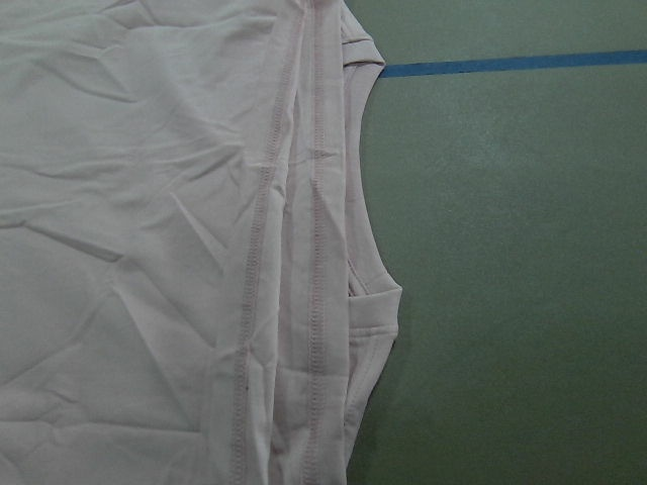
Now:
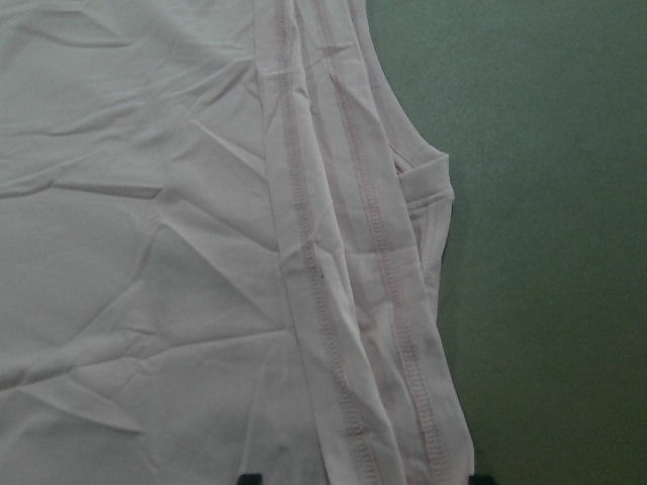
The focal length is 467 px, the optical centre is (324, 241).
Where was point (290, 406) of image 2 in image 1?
out of view
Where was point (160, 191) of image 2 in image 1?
[120, 257]
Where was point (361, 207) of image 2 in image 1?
[305, 322]
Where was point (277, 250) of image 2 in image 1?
[214, 346]
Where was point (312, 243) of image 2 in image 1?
[247, 350]
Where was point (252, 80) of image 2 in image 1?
[236, 166]
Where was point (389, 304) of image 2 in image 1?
[307, 432]
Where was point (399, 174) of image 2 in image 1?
[351, 296]
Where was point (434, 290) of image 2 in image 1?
[353, 429]
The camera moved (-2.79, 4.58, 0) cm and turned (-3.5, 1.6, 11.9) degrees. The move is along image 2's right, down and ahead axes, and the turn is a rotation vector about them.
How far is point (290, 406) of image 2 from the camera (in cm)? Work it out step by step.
In image 1: out of view, so can't triangulate
Estimated depth ≈ 21.6 cm
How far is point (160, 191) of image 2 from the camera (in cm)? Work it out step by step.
In image 1: (120, 257)
Lens distortion: small
Corrected for the turn = (120, 257) rotated by (3.5, -1.6, -11.9) degrees = (110, 272)
Shift in y = 272 − 191 = 81 px
Pixels from centre = 272 − 241 = 31 px
Depth = (focal length × move down − pixels from centre × move ahead) ÷ shift = (467 × 4.58 − 31 × 0) ÷ 81 = (2138.86 − 0) ÷ 81 = 2138.86 ÷ 81 = 26.4 cm
